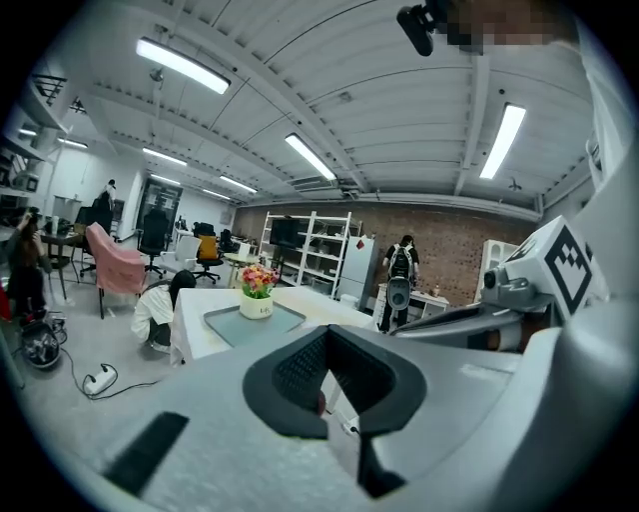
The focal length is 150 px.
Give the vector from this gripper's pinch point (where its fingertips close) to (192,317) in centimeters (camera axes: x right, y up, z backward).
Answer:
(-44.7, -15.8, -27.7)

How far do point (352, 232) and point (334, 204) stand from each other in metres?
1.071

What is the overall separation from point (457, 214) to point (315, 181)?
3254 millimetres

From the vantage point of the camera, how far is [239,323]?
0.455 m

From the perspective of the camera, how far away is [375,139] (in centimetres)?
194.0

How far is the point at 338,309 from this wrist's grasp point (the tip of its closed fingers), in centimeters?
79.9

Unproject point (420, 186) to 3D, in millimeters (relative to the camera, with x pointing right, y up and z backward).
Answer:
(2118, 1487, -2845)

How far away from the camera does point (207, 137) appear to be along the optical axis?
2.054m

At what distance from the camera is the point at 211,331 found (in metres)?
0.364

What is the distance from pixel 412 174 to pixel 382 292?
7.786 ft

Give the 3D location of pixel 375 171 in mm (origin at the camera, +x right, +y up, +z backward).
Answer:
(1069, 1717, -2836)

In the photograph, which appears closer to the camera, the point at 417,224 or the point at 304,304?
the point at 304,304

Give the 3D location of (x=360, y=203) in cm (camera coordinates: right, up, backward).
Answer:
(93.3, 129.4, -371.0)

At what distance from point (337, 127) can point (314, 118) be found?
16.01 inches

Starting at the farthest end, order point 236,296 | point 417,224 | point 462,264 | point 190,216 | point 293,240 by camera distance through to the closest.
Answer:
point 190,216 > point 293,240 > point 417,224 > point 462,264 > point 236,296

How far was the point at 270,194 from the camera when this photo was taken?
18.107 ft

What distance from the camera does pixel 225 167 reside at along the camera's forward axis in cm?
375.0

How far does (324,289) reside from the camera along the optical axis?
3155 millimetres

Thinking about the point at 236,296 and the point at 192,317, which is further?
the point at 236,296

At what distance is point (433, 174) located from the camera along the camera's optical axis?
229.0cm

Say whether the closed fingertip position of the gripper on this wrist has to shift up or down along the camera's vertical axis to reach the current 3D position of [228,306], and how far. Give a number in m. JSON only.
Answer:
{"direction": "down", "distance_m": 0.164}

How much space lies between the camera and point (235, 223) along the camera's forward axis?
594.9 centimetres

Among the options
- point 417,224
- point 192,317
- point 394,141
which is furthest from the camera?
point 417,224

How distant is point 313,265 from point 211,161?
4.286m

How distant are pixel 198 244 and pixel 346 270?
278.9 centimetres

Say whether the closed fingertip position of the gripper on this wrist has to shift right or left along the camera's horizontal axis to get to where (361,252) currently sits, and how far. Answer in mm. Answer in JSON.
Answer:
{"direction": "right", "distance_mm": 719}

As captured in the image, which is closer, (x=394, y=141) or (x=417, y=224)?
(x=394, y=141)
